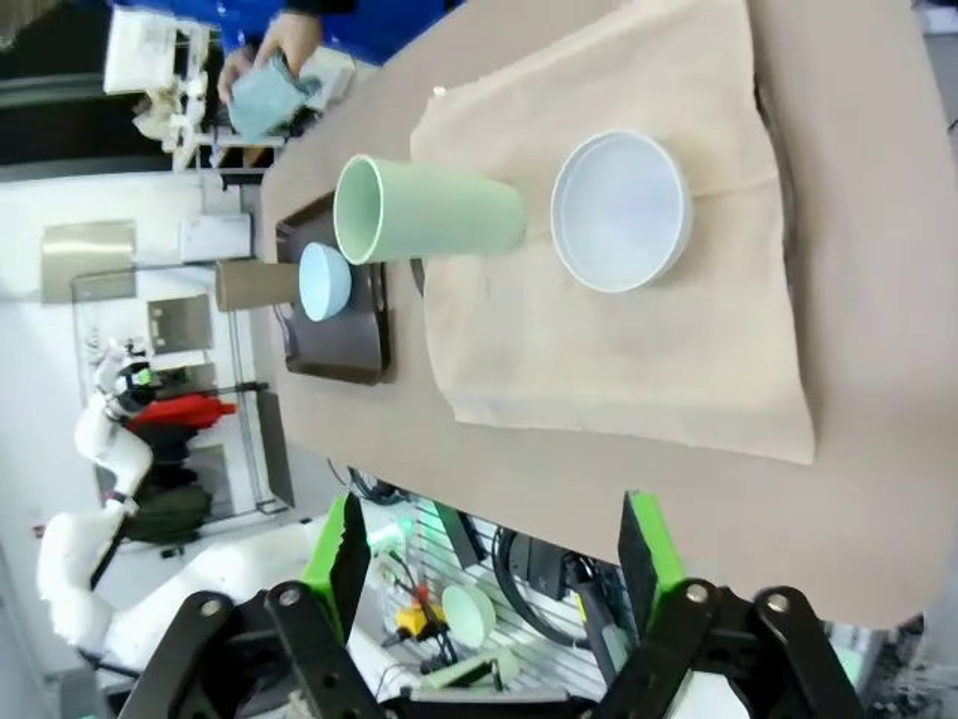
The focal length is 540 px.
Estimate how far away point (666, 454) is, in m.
0.418
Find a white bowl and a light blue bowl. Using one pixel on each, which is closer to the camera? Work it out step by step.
White bowl: pixel (620, 193), depth ≈ 39.5 cm
Light blue bowl: pixel (324, 276), depth ≈ 73.9 cm
Compare the depths: 39.5 < 73.9
Closer to the camera: white bowl
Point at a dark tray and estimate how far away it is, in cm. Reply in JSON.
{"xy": [345, 348], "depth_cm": 83.9}
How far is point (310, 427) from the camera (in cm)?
101.3
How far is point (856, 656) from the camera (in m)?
0.403
